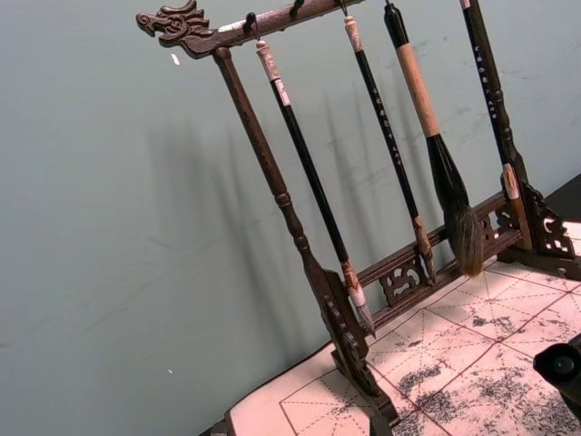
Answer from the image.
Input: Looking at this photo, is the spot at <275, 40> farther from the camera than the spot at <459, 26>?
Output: No
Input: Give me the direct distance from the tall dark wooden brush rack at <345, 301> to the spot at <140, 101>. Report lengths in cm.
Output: Around 25.3 cm
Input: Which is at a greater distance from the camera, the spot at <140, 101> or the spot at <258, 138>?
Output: The spot at <140, 101>
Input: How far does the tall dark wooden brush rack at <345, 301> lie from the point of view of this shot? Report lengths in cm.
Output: Around 27.3 cm
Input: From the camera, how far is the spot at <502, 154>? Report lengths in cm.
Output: Around 31.3 cm
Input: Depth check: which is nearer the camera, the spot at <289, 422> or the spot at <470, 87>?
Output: The spot at <289, 422>
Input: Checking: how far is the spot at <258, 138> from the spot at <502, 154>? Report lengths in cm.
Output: Around 22.0 cm
